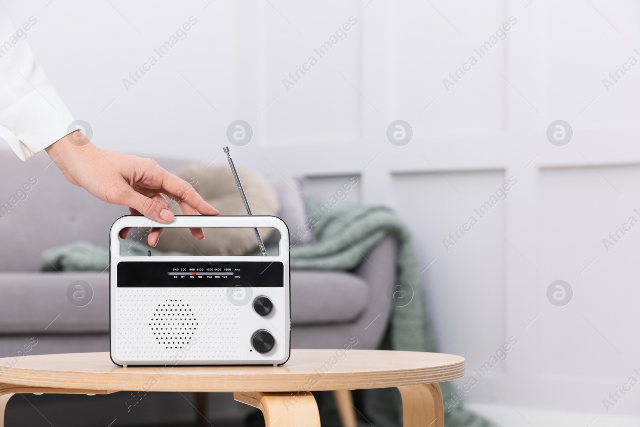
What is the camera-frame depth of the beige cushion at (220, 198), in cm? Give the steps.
Opposite edges: (162, 232), (273, 232)
Real span across the view: about 25.1 cm
Apparent span = 273 - 162 = 111 px
Focal length: about 1590 px
Distance = focal length * real span / apparent span = 1590 * 25.1 / 111 = 359.5 cm
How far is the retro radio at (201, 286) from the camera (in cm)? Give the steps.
Opposite edges: (109, 290), (290, 290)
Real span across the view: about 22.8 cm
Apparent span = 290 - 109 = 181 px
Distance = focal length * real span / apparent span = 1590 * 22.8 / 181 = 200.3 cm
